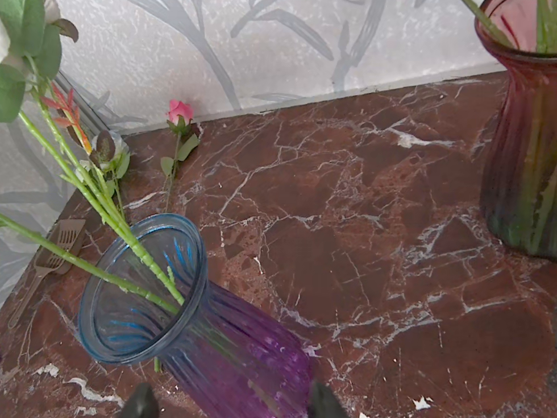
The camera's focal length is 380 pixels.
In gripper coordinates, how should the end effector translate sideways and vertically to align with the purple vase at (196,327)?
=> left by 1.6 cm, then down by 10.1 cm
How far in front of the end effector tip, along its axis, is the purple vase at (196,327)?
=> approx. 11.8 cm
